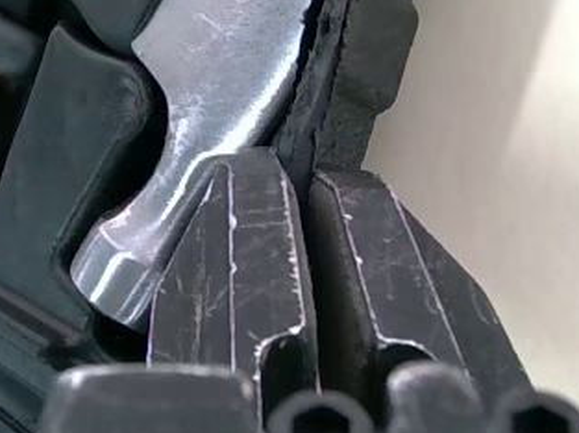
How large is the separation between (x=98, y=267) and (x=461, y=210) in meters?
0.060

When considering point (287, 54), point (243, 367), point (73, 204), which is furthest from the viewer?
point (73, 204)

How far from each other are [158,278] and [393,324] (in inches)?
2.35

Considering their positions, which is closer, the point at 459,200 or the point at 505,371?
the point at 505,371

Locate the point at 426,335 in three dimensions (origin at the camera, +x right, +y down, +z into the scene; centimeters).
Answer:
(1.2, 1.0, 6.6)

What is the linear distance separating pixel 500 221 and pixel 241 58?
4.8cm

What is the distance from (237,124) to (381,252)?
0.045 m

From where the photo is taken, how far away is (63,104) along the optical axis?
136 millimetres

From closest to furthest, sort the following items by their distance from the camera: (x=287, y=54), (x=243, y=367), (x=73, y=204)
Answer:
(x=243, y=367) → (x=287, y=54) → (x=73, y=204)

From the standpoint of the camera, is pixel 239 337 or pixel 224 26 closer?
pixel 239 337

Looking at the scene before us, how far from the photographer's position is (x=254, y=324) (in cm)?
6.5

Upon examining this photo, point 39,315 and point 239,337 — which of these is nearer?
point 239,337

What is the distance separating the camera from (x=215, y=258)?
7.3 cm

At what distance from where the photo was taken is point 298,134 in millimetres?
101

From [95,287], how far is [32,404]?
0.071 ft

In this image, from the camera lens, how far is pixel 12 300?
132 mm

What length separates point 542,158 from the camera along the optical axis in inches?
4.66

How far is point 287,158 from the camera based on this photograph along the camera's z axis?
0.100m

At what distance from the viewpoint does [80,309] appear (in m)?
0.124

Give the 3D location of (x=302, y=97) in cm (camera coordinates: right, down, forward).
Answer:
(0.2, -1.7, 10.5)

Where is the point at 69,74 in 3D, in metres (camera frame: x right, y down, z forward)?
(-0.042, -0.027, 0.137)

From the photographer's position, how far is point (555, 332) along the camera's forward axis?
4.45 inches

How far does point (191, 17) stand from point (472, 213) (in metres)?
0.057
